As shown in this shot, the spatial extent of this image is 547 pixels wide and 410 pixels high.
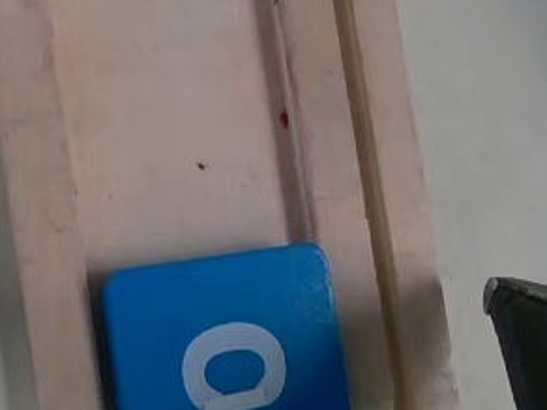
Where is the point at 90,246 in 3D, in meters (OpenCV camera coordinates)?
(-0.025, 0.006, 0.100)

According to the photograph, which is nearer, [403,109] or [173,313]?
[173,313]

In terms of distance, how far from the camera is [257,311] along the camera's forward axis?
97 mm

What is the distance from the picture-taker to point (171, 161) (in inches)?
4.17

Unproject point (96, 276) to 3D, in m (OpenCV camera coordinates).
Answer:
(-0.024, 0.010, 0.100)

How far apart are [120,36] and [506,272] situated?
0.071 meters

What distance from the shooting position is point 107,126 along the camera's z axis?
0.340 feet

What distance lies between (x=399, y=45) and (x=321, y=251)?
3.6 cm

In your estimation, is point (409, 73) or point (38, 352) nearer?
point (38, 352)

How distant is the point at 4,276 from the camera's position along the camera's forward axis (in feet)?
0.321

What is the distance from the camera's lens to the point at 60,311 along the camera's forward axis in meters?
0.095

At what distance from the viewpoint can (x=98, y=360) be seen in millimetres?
96

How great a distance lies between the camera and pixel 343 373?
99mm

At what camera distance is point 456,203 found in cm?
12.3

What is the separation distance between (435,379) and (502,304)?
16 mm

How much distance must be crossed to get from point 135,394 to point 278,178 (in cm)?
3.9

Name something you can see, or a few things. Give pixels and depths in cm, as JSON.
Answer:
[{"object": "long pale wooden tray", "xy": [152, 40], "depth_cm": 10.8}]
